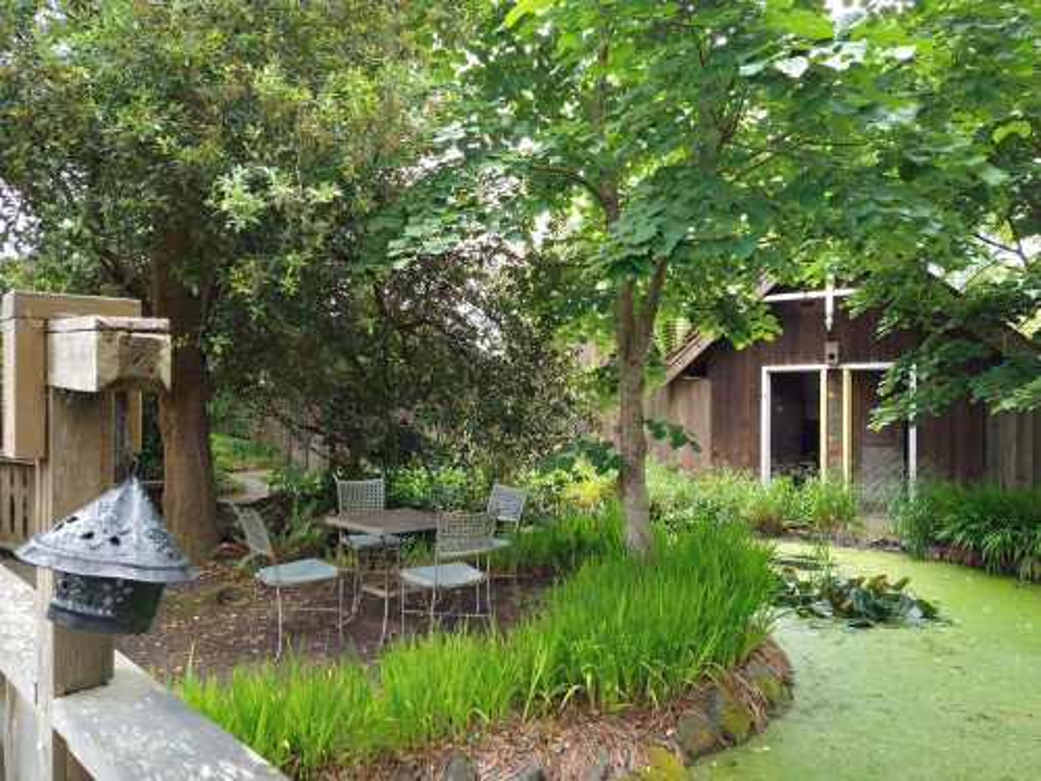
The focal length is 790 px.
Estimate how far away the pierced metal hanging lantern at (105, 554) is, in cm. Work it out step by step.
Endpoints: (48, 614), (173, 536)
Physical span: about 25.3 cm
Apparent span = sqrt((173 - 48)^2 + (614 - 536)^2) = 147 px
Distance from the camera = focal length * physical span / apparent span = 790 * 25.3 / 147 = 136.0 cm
